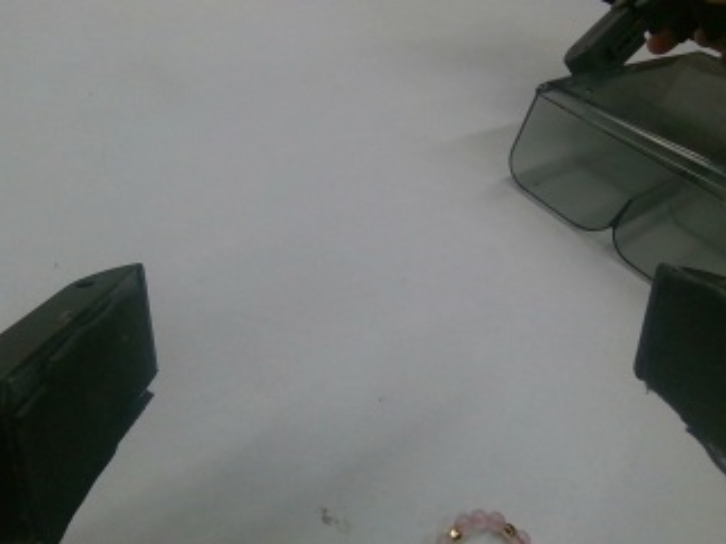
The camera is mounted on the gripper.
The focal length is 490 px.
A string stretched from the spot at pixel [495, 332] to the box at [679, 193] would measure 97 mm.
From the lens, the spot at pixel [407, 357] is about 159 mm away.
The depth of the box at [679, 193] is 200 mm.
